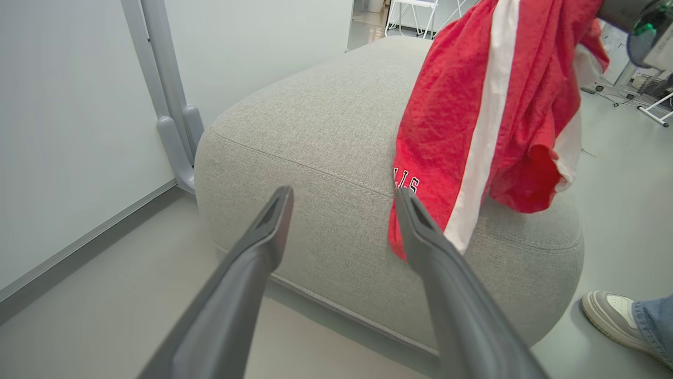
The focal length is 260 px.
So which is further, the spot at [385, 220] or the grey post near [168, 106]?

the grey post near [168, 106]

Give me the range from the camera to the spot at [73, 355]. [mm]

about 365 mm

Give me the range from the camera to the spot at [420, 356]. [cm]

about 42.6 cm

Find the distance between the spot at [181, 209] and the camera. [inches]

about 24.6 in

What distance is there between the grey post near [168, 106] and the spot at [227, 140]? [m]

about 0.312 m

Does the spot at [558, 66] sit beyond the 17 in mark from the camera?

no

